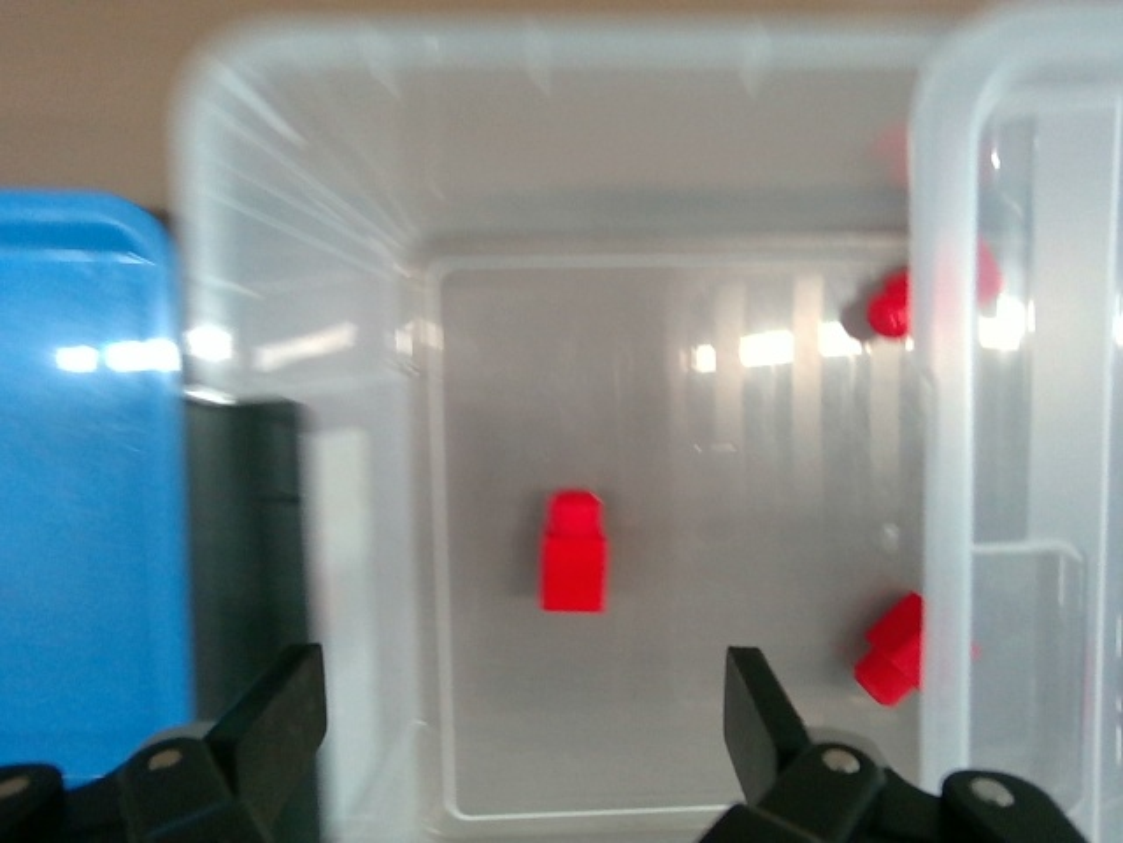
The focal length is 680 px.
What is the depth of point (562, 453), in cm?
36.7
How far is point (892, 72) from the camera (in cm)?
20.2
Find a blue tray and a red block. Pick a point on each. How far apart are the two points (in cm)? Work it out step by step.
Blue tray: at (78, 492), depth ≈ 35.8 cm
Red block: at (572, 550), depth ≈ 33.2 cm
Offset across the image ≈ 26.4 cm
Depth offset = 35.8 - 33.2 = 2.6 cm
Straight-line distance = √(offset across the image² + depth offset²) = √(26.4² + 2.6²) = 26.5 cm
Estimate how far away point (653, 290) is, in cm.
35.9
